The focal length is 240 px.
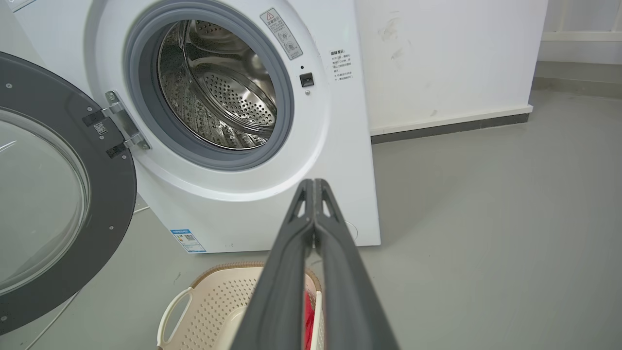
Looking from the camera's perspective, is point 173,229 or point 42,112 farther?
point 173,229

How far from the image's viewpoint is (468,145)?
93.5 centimetres

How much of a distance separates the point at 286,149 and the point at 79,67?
0.429m

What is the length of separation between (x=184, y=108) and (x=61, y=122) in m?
0.359

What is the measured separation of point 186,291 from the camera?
0.511 meters

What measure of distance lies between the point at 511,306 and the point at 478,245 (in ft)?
0.515

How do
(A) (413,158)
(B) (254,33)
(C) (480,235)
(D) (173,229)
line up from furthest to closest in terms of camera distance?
(A) (413,158)
(D) (173,229)
(C) (480,235)
(B) (254,33)

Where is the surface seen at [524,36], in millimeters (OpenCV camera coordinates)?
(743, -472, 790)

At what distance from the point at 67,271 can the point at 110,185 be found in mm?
177

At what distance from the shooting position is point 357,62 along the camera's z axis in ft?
1.249

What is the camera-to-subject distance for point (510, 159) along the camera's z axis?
0.815m

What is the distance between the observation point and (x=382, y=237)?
69.7 centimetres

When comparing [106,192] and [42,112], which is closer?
[42,112]

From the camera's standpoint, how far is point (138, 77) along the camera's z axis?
0.467m

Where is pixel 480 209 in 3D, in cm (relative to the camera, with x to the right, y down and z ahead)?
(50.1, 10.5, 68.9)

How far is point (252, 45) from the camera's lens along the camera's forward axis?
0.402m

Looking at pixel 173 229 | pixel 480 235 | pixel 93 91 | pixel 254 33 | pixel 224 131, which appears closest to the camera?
pixel 254 33

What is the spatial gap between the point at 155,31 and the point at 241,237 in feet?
1.708

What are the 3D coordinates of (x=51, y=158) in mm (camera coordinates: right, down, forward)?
(-451, -27, 406)

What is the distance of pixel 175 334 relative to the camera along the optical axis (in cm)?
45.7

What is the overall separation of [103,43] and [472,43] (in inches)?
41.57

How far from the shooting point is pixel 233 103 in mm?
854

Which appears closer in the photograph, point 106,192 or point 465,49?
point 106,192
